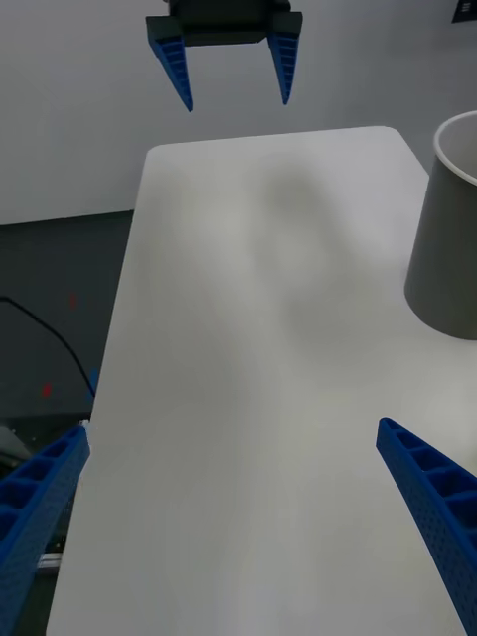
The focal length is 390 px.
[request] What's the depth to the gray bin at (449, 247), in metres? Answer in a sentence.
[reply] Seen from the camera, the gray bin at (449, 247) lies at a depth of 0.445 meters.
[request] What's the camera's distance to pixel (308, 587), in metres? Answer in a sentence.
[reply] The range from the camera to pixel (308, 587) is 0.363 meters.
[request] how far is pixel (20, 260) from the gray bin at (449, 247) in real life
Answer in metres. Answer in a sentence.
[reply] The estimated distance from pixel (20, 260) to the gray bin at (449, 247) is 1.954 meters.
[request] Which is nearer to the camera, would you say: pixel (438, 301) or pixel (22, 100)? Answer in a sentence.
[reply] Between pixel (438, 301) and pixel (22, 100), the lens is nearest to pixel (438, 301).
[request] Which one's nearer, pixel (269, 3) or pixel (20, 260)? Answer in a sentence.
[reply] Between pixel (269, 3) and pixel (20, 260), the one more in the foreground is pixel (269, 3).
